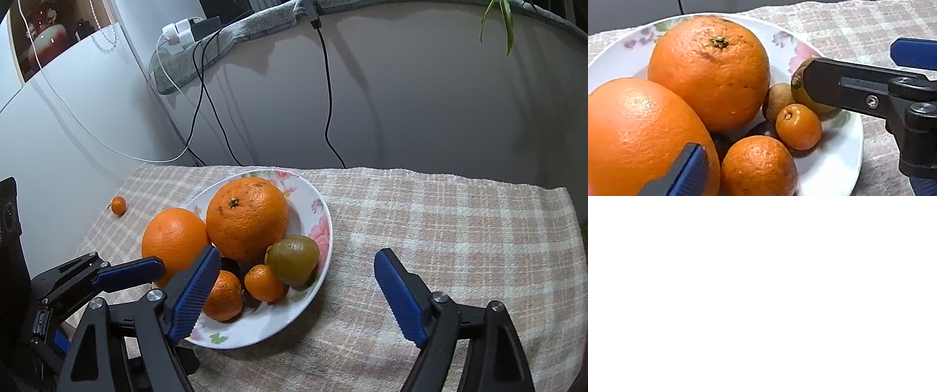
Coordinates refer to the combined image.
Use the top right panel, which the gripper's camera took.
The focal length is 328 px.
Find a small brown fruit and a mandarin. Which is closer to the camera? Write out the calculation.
Small brown fruit: at (777, 101), depth ≈ 19.1 cm
Mandarin: at (760, 173), depth ≈ 14.3 cm
Depths: 14.3 < 19.1
Answer: mandarin
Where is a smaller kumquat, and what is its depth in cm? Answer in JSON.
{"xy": [798, 126], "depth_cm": 17.4}
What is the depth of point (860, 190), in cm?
18.9
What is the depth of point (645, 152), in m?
0.112
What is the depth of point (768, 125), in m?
0.194
